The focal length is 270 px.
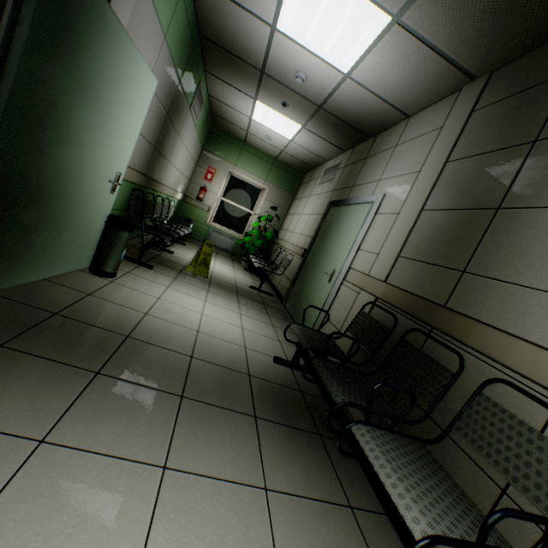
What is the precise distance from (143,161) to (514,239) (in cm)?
417

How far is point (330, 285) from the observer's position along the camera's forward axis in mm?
3777

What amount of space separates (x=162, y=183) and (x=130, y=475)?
485cm

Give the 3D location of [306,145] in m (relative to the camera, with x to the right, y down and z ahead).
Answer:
(0.73, -2.86, 6.08)

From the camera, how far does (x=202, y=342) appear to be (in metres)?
2.49

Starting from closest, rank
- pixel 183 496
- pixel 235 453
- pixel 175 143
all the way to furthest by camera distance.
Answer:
pixel 183 496
pixel 235 453
pixel 175 143

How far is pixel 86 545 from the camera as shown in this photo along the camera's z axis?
2.85 feet

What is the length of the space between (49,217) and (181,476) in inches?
79.0

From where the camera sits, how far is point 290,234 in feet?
23.4

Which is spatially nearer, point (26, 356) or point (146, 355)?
point (26, 356)

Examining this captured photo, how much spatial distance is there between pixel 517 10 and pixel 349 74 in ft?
5.57

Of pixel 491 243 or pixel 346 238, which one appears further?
pixel 346 238

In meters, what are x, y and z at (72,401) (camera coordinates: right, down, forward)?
(-0.99, 0.62, 1.34)

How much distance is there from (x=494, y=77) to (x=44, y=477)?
13.2 ft

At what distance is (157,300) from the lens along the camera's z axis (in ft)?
9.65

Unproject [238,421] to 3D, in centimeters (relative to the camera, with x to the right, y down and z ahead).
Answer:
(-22, 92, 171)

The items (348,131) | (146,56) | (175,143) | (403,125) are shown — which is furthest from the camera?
(175,143)

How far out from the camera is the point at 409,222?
8.91 feet

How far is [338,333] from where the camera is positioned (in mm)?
2086

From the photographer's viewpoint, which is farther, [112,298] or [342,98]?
[342,98]

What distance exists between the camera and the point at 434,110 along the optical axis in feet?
10.3

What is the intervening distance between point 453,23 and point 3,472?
12.6ft

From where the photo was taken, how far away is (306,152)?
6574 millimetres
